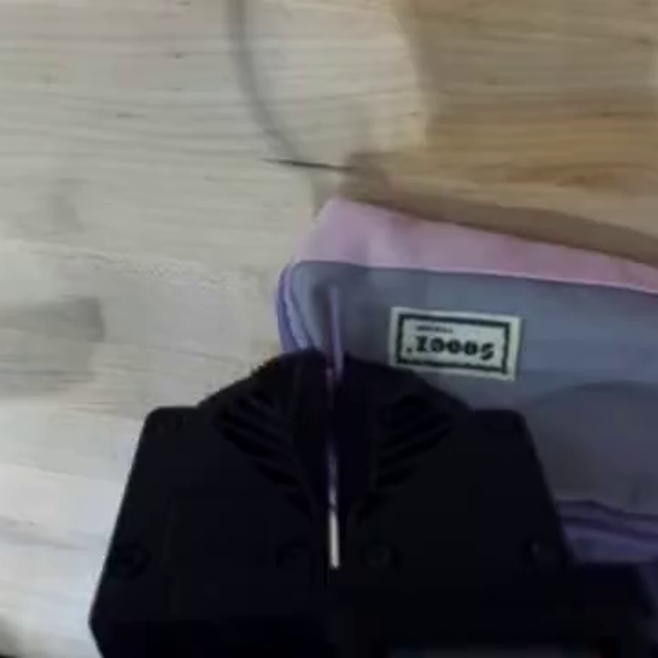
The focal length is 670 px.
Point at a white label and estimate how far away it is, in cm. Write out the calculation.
Position in the image: (461, 344)
Edge pixels: (389, 336), (518, 348)
Size in the image = sqrt((518 - 389)^2 + (348 - 336)^2) = 130 px
Real size ≈ 4.1 cm
Distance from the camera = focal length * real size / size in the image = 670 * 4.1 / 130 = 21.1 cm
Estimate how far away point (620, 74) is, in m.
0.205
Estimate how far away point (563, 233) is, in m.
0.235
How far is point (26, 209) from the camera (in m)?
0.271
